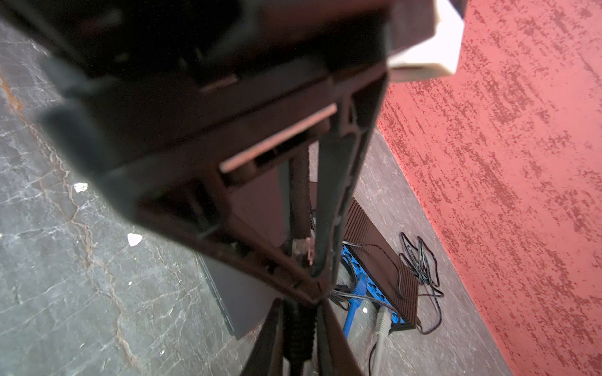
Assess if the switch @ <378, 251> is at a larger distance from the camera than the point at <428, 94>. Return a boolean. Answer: false
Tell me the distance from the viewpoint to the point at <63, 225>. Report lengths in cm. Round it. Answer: 14 cm
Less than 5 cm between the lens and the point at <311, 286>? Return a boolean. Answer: false
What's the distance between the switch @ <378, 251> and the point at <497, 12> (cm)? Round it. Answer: 42 cm
